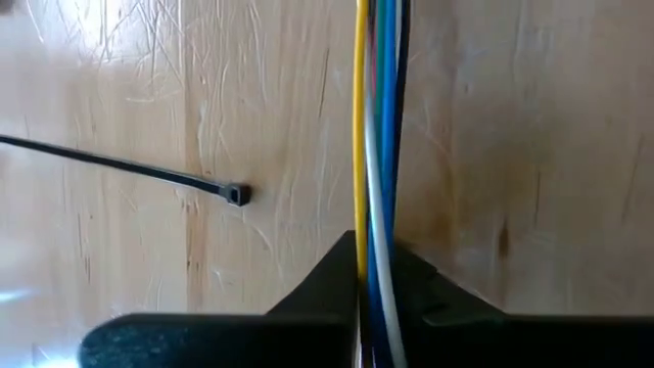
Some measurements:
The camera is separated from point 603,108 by 7 centimeters.
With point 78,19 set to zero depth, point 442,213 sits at -5 centimeters.
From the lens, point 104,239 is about 15 centimeters away.
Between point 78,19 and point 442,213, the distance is 16 centimeters.
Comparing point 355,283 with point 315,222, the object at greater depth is point 315,222.
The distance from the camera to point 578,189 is 7 centimeters.
